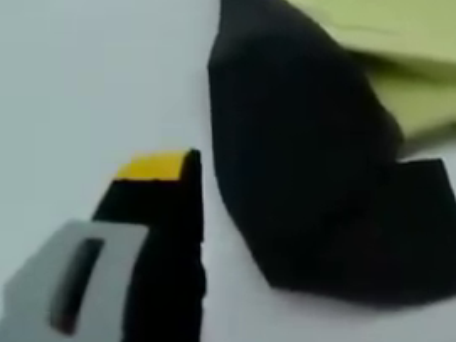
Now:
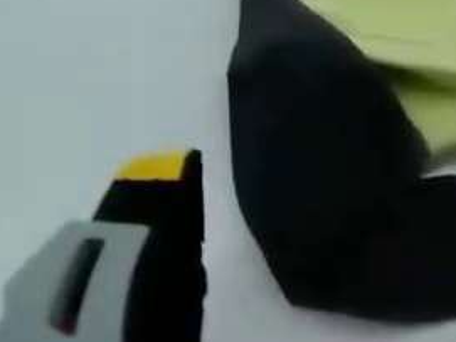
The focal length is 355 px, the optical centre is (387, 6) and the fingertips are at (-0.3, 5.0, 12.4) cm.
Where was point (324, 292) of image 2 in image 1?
[304, 276]
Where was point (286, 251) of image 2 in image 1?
[267, 238]
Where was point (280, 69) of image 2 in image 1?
[257, 62]
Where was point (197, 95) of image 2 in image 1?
[180, 91]
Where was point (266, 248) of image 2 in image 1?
[247, 235]
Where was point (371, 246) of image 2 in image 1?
[348, 230]
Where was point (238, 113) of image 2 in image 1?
[218, 106]
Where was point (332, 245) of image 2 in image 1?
[309, 228]
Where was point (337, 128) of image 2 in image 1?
[312, 116]
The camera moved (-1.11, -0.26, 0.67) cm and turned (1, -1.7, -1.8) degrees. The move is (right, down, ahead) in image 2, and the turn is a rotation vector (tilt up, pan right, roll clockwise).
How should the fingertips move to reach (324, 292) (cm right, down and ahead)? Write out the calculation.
In image 1: (304, 276)
Lens distortion: too large to triangulate
Depth ≈ 12.3 cm
Right of the camera ≈ -2.9 cm
Down from the camera ≈ 13.3 cm
Offset = (right, down, depth) − fingertips = (-2.9, 13.3, 12.3) − (-0.3, 5.0, 12.4) = (-2.6, 8.3, -0.1) cm
If I closed now, would that point be between the fingertips? no
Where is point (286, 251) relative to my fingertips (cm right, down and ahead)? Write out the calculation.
In image 1: (267, 238)
Lens distortion: too large to triangulate
Depth ≈ 13.1 cm
Right of the camera ≈ -4.7 cm
Down from the camera ≈ 11.4 cm
Offset = (right, down, depth) − fingertips = (-4.7, 11.4, 13.1) − (-0.3, 5.0, 12.4) = (-4.4, 6.4, 0.7) cm
If I closed now, would that point be between the fingertips? no
